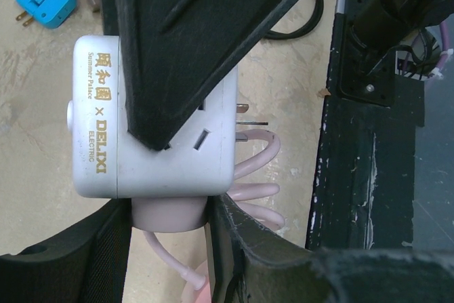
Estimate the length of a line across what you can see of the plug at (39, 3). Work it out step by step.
Physical size ≈ 7.2 cm
Endpoints: (17, 3), (76, 3)
Size in pixels = 76 - 17 = 59 px
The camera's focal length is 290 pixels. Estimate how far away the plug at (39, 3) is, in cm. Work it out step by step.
Distance = focal length · physical size / size in pixels = 290 · 7.2 / 59 = 35.4 cm
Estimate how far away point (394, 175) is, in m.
0.334
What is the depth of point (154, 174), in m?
0.101
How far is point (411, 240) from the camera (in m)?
0.314
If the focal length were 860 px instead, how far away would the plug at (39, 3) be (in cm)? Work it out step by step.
Distance = focal length · physical size / size in pixels = 860 · 7.2 / 59 = 104.9 cm
